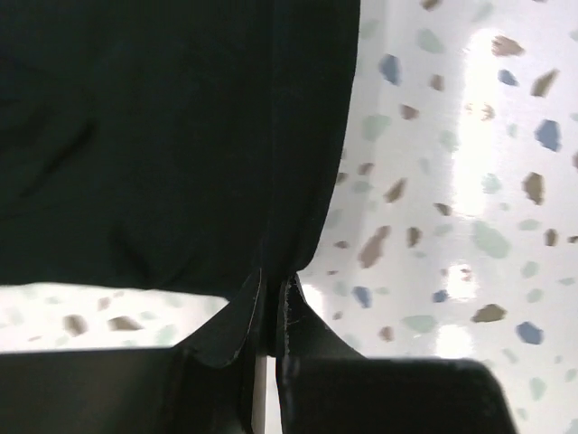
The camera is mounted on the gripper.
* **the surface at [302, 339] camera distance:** 3.1 in
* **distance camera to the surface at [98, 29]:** 9.9 in
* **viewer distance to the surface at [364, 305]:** 9.3 in
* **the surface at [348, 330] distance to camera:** 9.4 in
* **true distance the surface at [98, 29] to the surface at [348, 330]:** 11.0 in
